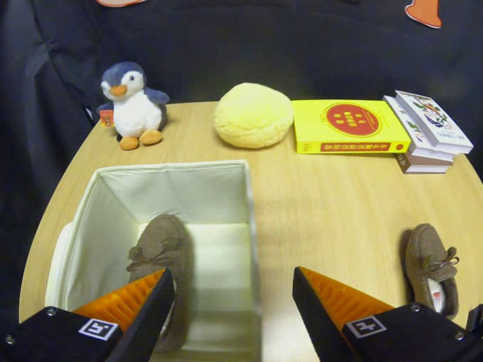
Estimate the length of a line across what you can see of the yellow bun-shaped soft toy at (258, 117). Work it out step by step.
Physical span ≈ 15.4 cm
Opposite edges: (216, 109), (291, 124)
Span in pixels = √((291 - 216)² + (124 - 109)²) = 76 px
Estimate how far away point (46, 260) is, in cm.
31.0
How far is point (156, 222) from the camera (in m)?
0.298
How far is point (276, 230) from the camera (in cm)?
37.0
